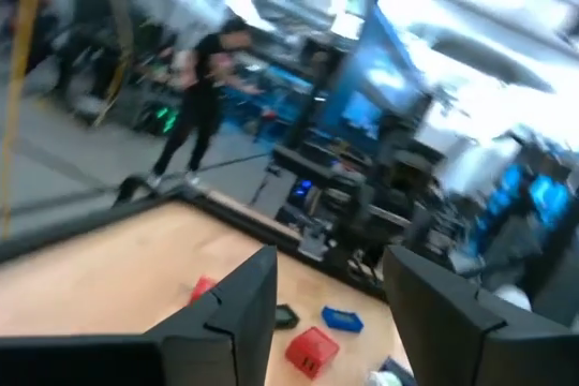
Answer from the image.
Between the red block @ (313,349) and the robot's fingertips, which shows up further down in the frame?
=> the red block @ (313,349)
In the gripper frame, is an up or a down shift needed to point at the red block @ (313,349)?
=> down
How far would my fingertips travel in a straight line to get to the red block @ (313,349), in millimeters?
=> 347
